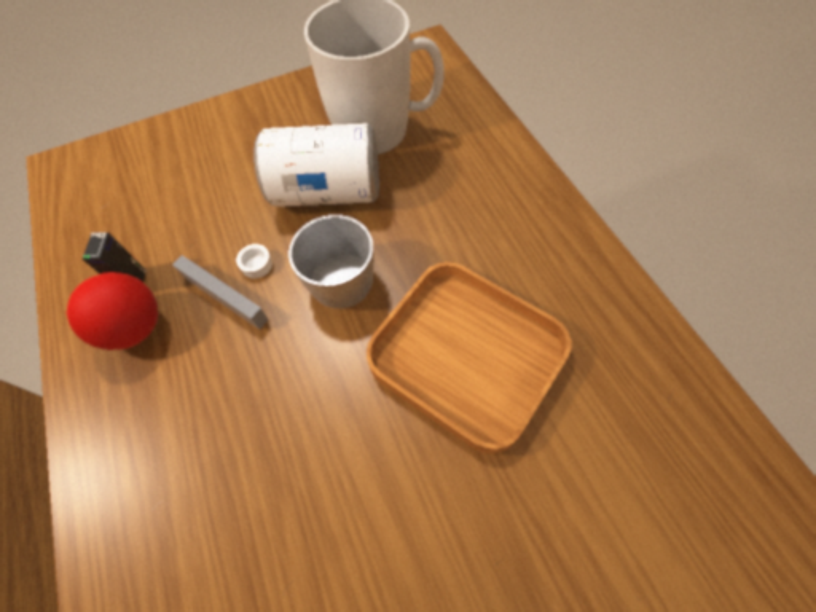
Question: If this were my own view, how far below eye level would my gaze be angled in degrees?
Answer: 62

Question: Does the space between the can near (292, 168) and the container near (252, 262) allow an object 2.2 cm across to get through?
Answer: Yep.

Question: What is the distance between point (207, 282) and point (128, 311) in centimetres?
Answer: 6.8

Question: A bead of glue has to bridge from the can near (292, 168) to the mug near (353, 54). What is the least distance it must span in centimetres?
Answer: 0.7

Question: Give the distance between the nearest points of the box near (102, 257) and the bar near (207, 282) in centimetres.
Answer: 3.9

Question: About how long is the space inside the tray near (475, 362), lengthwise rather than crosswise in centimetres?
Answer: 13.6

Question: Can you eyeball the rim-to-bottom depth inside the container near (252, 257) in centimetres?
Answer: 1.0

